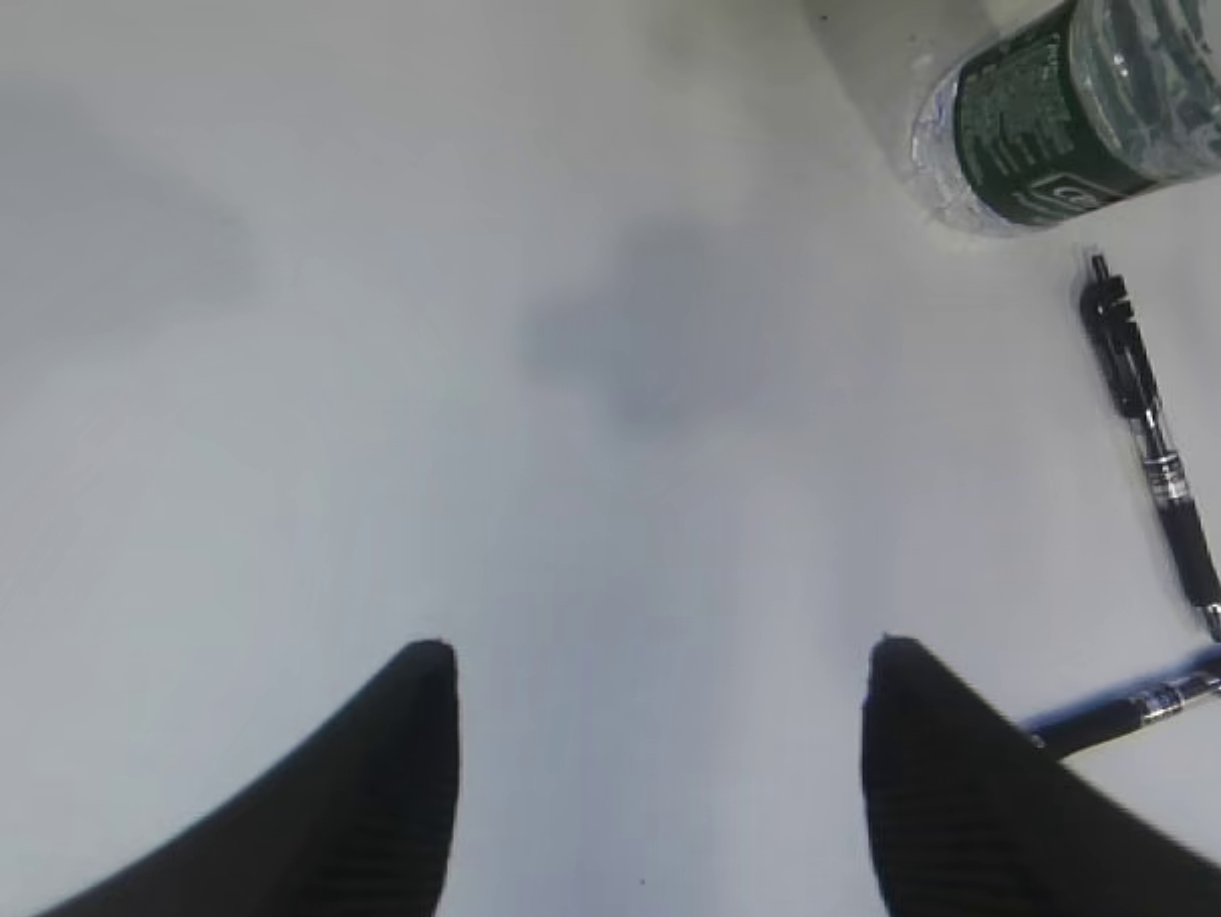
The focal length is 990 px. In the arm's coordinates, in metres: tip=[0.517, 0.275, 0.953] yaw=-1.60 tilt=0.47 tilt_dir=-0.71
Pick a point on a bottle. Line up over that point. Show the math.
Bottle: pixel (1113, 101)
Going straight down, the gripper lands at: (473, 554)
Gap right in the image ≈ 0.148 m
Gap up in the image ≈ 0.119 m
Image right, in the arm's axes = (cos(yaw), sin(yaw)) = (cos(-1.60), sin(-1.60)) = (-0.029, -1.000)
Image up, in the arm's axes = (-sin(yaw), cos(yaw)) = (1.000, -0.029)
Move = gap right × image right + gap up × image up = 0.148 × (-0.029, -1.000) + 0.119 × (1.000, -0.029) = (0.115, -0.151) m
New position = tip + move = (0.517, 0.275) + (0.115, -0.151) = (0.632, 0.124) m
Distance to move = √(0.115² + (-0.151)²) = 0.190 m
Lined up before the move (within 0.02 m)? 0.190 ≥ 0.02, so no
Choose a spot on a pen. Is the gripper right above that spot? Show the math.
Pen: pixel (1103, 307)
Going straight down, the gripper lands at: (473, 554)
Gap right in the image ≈ 0.218 m
Gap up in the image ≈ 0.081 m
Image right, in the arm's axes = (cos(yaw), sin(yaw)) = (cos(-1.60), sin(-1.60)) = (-0.029, -1.000)
Image up, in the arm's axes = (-sin(yaw), cos(yaw)) = (1.000, -0.029)
Move = gap right × image right + gap up × image up = 0.218 × (-0.029, -1.000) + 0.081 × (1.000, -0.029) = (0.075, -0.220) m
New position = tip + move = (0.517, 0.275) + (0.075, -0.220) = (0.592, 0.055) m
Distance to move = √(0.075² + (-0.220)²) = 0.232 m
Lined up (within 0.02 m)? 0.232 ≥ 0.02, so no
